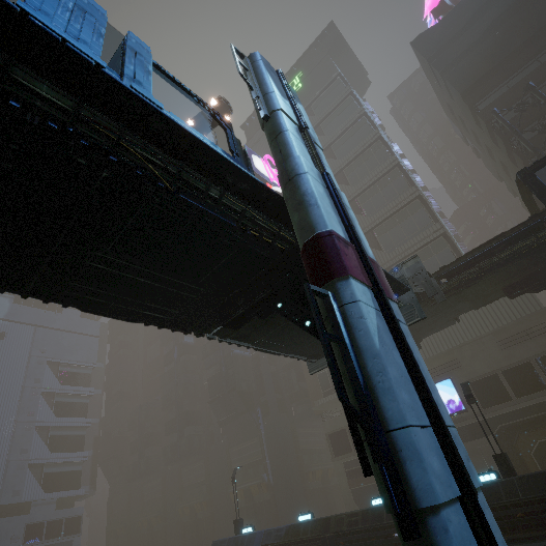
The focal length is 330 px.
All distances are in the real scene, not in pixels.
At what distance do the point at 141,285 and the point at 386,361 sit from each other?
233 inches

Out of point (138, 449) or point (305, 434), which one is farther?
point (138, 449)

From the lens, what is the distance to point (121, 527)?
182 ft

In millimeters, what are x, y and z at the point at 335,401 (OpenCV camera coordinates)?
(7103, 14735, 36773)

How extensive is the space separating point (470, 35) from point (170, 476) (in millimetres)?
70445

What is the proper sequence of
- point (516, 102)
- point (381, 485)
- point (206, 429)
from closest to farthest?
1. point (381, 485)
2. point (516, 102)
3. point (206, 429)

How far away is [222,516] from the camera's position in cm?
4233

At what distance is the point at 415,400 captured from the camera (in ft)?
15.9

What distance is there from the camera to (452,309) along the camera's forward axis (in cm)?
2050

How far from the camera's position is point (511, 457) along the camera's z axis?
24.8 metres

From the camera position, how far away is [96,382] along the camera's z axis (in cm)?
6939

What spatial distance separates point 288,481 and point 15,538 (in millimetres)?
42686

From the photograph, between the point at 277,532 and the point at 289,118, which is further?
the point at 277,532

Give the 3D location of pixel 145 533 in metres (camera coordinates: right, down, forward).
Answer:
(-20.97, 42.89, 51.76)

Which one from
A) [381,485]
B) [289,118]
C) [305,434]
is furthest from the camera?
[305,434]

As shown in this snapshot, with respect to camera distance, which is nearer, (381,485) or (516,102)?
(381,485)

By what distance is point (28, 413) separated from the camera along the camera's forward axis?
5562 centimetres

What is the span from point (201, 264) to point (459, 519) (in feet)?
21.4

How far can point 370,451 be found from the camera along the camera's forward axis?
4.06 m

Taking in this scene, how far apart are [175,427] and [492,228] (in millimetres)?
71985

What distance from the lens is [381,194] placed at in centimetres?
4282

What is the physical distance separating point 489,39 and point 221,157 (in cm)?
4025

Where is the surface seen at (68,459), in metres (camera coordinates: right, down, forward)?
(-35.53, 32.60, 55.80)
